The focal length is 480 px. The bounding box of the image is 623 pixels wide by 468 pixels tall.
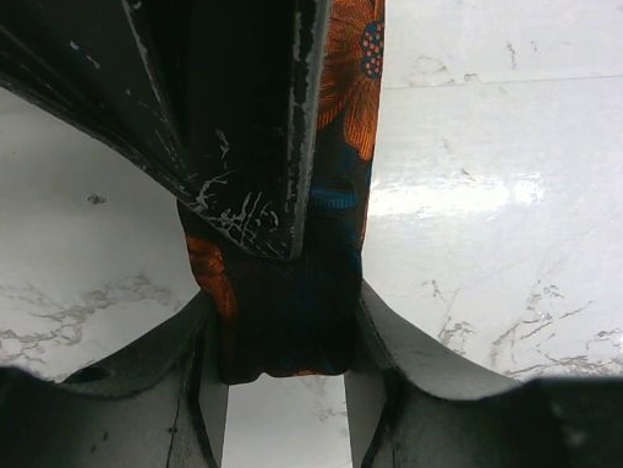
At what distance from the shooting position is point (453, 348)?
0.165 meters

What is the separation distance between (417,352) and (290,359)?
0.128 ft

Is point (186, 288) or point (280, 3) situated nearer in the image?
point (280, 3)

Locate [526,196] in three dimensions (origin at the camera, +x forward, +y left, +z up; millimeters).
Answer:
(149, -66, 11)

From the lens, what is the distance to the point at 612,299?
0.162 meters

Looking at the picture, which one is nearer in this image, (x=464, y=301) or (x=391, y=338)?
(x=391, y=338)

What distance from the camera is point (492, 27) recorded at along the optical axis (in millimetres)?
132

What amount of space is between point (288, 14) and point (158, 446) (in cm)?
6.0

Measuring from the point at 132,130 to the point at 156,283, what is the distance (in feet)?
0.255

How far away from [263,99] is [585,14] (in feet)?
0.352

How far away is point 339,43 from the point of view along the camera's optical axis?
0.378ft

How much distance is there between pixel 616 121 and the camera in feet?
0.468

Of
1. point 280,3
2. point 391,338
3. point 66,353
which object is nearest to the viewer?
point 280,3

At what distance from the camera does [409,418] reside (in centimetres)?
6.2

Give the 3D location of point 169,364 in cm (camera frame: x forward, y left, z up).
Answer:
(8.0, 2.4, -2.2)

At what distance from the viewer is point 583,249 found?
6.12 inches

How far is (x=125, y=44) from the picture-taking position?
0.069 m

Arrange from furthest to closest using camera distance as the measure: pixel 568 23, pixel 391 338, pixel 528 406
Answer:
1. pixel 568 23
2. pixel 391 338
3. pixel 528 406

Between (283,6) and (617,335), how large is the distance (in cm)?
16.3

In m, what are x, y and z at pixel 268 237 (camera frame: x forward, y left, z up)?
(0.101, 0.009, -0.001)

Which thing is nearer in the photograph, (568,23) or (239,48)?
(239,48)

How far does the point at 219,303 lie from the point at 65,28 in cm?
6.7

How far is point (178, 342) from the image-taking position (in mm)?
91
